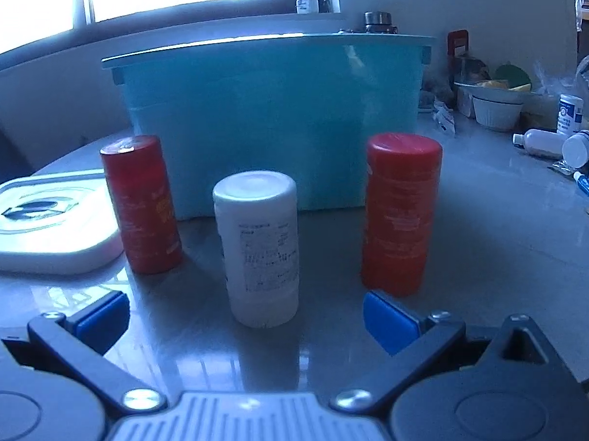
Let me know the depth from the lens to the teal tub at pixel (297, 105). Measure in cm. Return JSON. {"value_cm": 29.7}
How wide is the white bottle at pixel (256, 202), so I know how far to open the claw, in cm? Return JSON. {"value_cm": 4.3}
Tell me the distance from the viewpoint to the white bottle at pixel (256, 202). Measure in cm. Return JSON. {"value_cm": 18.7}
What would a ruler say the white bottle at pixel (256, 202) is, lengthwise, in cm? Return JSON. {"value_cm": 9.7}
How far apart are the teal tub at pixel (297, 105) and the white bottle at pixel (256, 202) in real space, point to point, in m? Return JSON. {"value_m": 0.144}
